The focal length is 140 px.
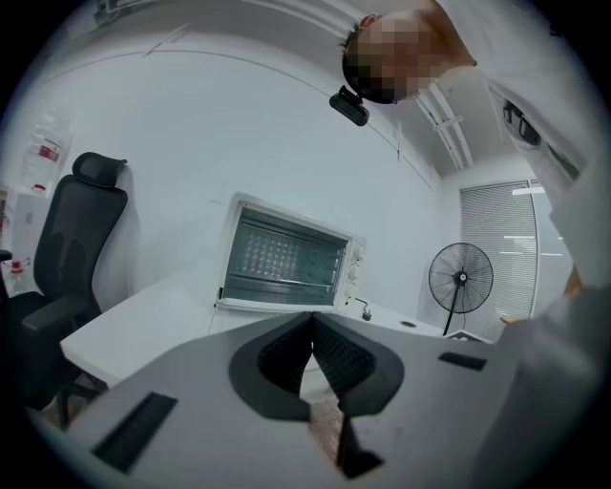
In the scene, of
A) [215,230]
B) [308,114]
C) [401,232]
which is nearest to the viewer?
[215,230]

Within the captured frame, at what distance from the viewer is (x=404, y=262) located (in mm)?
1180

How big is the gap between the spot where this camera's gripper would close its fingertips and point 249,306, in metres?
0.27

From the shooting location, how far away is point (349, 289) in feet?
1.39

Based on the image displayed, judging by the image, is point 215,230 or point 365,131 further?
point 365,131

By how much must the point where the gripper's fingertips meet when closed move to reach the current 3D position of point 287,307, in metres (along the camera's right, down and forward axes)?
(-0.059, 0.115, 0.251)

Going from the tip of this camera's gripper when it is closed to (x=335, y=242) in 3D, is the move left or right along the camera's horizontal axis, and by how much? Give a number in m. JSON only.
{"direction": "right", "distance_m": 0.082}

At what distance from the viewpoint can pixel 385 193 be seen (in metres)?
1.04

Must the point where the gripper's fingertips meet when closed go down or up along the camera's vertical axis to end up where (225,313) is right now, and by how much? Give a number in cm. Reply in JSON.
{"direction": "down", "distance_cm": 10.6}

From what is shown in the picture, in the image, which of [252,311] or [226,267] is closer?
[226,267]

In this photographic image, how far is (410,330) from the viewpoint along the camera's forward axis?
36.9cm

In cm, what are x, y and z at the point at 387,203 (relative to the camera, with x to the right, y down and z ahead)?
(64.5, -32.0, 105.3)

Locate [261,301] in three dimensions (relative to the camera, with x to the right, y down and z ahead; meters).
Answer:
(-0.117, 0.147, 0.343)

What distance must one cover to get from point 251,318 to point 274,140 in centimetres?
82.0

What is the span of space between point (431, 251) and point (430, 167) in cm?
118.0

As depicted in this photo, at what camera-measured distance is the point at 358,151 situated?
91.6cm

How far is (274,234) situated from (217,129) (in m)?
0.64

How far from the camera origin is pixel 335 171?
0.84 meters

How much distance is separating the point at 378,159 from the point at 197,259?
1.40 metres

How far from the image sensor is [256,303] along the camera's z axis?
1.080ft

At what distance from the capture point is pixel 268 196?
0.68 meters

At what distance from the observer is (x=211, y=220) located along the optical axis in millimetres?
582

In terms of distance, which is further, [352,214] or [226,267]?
[352,214]

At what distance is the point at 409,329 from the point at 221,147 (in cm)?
108.6

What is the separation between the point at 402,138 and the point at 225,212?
6.038 ft

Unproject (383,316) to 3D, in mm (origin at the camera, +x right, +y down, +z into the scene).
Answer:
(295, 283, 484)

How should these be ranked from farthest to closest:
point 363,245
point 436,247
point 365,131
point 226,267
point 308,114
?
point 436,247, point 365,131, point 308,114, point 363,245, point 226,267
